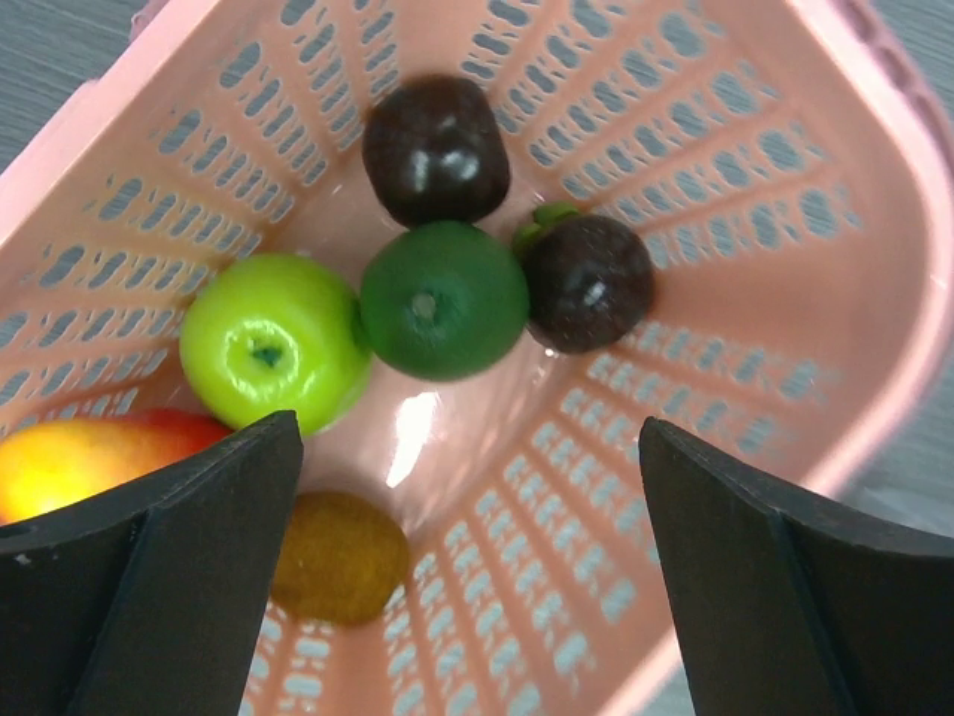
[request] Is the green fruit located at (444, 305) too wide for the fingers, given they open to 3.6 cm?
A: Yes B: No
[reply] A
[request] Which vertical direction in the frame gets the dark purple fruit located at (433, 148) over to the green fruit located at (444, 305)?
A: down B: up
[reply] A
